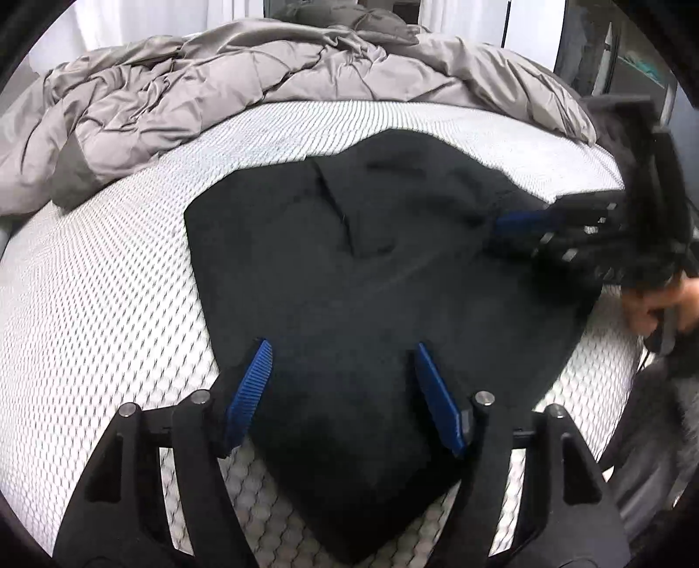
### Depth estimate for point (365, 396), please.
about 11.9 centimetres

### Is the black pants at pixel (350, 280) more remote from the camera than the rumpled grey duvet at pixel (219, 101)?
no

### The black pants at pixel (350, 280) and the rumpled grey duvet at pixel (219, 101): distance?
about 51.6 centimetres

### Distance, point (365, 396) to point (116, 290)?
about 23.8 centimetres

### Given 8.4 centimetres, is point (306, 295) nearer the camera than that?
no

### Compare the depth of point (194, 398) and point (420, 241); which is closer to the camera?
point (194, 398)

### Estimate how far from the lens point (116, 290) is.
about 18.5 centimetres

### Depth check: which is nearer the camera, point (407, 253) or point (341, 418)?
point (341, 418)

